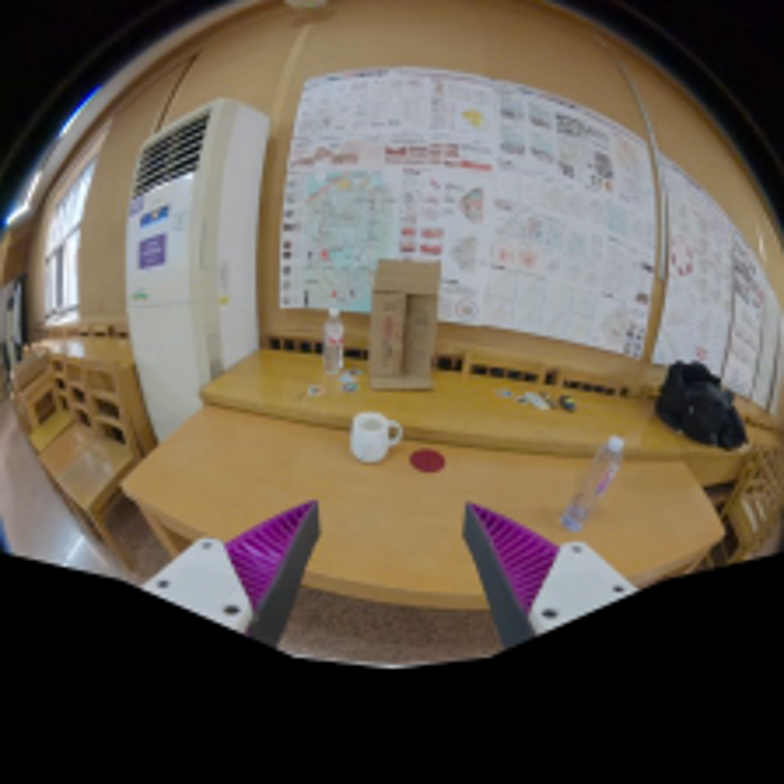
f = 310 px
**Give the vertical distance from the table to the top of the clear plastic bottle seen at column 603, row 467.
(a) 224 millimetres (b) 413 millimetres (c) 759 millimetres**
a

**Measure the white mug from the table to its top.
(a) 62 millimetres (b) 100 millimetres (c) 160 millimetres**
b

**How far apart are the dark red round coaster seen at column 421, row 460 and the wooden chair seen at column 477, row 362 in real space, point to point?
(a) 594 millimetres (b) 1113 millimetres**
a

